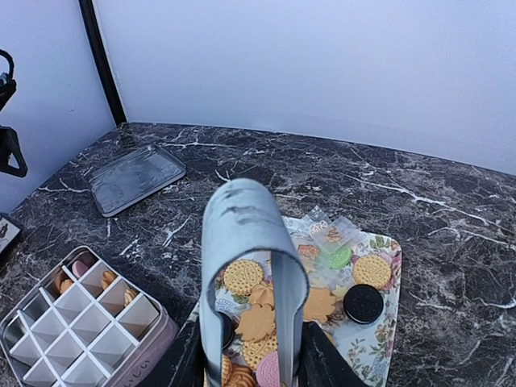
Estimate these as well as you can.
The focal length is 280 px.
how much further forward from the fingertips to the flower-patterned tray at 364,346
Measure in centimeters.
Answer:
8.5 centimeters
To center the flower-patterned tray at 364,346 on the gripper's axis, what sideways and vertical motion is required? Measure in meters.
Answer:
0.116 meters right, 0.155 meters down
